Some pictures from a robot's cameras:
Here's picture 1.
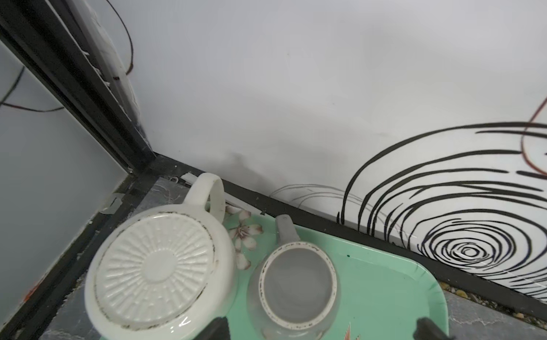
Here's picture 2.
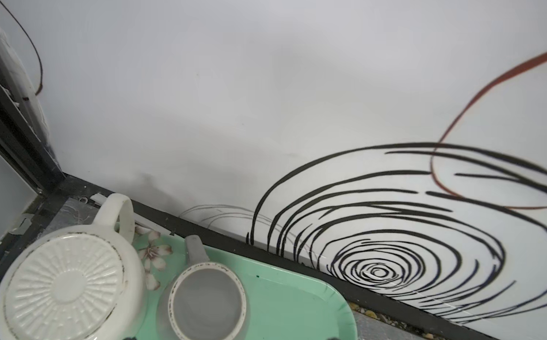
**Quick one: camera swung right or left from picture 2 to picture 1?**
left

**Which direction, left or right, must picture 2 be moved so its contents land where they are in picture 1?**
right

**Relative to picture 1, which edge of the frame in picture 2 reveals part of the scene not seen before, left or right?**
right

